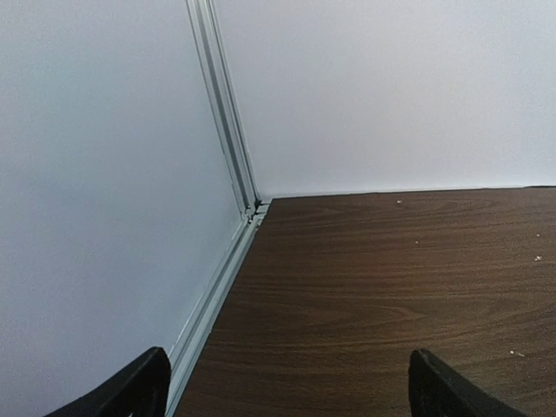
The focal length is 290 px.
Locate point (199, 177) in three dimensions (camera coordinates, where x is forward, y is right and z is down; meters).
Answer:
(0.388, -0.118, -0.054)

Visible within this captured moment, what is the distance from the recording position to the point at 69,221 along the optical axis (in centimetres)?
18.5

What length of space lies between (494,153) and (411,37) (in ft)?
0.762

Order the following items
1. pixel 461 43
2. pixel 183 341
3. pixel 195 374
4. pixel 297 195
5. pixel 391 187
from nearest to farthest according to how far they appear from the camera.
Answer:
pixel 195 374
pixel 183 341
pixel 461 43
pixel 391 187
pixel 297 195

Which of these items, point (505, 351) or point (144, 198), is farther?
point (144, 198)

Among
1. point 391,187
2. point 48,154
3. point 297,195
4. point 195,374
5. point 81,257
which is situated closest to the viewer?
point 48,154

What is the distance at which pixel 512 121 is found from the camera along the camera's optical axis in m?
0.359

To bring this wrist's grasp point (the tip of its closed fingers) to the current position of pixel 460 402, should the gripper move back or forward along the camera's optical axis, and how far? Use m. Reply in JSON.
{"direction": "back", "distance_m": 0.036}

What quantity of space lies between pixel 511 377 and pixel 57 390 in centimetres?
34.4

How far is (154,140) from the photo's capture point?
296 millimetres

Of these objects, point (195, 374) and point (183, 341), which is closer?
point (195, 374)

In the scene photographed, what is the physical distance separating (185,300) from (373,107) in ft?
1.245

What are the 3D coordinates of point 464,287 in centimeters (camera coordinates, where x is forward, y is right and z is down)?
(25.1, 18.0, 7.1)

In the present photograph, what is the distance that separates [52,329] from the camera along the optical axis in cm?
15.4

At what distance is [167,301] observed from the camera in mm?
294

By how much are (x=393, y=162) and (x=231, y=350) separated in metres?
0.371

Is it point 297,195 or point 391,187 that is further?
point 297,195

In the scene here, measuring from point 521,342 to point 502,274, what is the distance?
90mm

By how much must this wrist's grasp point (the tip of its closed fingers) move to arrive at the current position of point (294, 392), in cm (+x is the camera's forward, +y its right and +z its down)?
(10.8, 0.6, 8.4)

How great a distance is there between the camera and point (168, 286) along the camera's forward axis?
0.302 m

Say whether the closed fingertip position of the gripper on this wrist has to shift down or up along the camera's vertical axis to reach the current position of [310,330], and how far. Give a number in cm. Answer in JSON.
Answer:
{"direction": "down", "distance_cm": 5.0}

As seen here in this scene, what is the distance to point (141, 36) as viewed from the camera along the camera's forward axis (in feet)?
0.860

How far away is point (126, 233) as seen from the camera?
0.250m

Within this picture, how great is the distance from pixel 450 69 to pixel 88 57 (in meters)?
0.459

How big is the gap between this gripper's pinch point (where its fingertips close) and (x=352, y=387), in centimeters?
13.8

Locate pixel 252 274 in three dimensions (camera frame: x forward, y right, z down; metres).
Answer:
(0.335, -0.038, 0.067)

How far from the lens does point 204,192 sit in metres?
0.400
